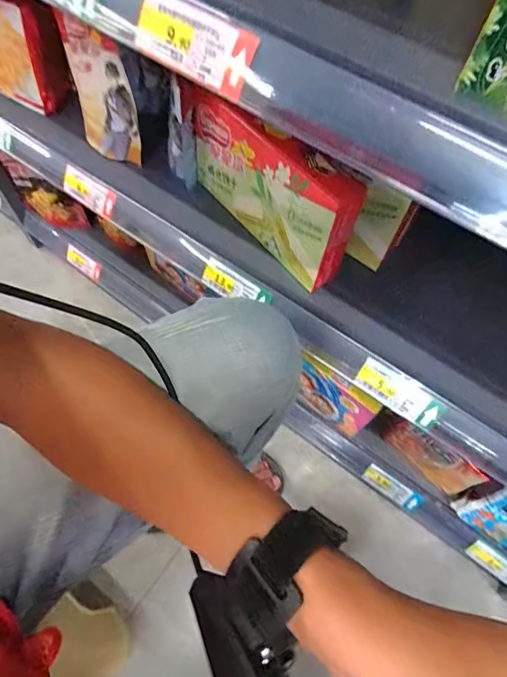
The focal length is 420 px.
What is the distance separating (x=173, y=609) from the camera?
67.8 centimetres

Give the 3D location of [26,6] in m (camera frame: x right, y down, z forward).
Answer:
(-0.275, -0.402, 0.504)

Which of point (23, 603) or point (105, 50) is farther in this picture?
point (105, 50)

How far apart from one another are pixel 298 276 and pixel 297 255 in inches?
1.16

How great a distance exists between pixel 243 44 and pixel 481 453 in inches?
17.16

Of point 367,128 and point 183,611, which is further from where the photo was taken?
point 183,611

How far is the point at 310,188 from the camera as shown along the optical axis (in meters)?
0.395

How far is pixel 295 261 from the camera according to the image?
1.554ft

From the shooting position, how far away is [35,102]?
618 mm

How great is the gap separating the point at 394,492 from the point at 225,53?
0.650 metres

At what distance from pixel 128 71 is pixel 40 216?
40.3cm

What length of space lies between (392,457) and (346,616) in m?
0.529

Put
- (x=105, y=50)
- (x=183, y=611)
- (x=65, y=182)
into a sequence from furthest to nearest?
1. (x=183, y=611)
2. (x=65, y=182)
3. (x=105, y=50)

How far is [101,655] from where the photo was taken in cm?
60.2

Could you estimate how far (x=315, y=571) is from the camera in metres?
0.187

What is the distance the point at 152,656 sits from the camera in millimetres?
648

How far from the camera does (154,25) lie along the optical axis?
295 millimetres

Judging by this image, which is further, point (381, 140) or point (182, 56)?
point (182, 56)

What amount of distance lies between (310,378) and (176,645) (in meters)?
0.474

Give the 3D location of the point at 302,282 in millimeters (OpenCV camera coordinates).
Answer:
(56, -65, 481)

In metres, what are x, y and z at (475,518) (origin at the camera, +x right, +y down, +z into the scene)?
(0.327, 0.265, 0.612)

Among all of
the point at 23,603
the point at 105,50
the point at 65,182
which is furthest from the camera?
the point at 65,182

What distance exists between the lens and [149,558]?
0.699 meters
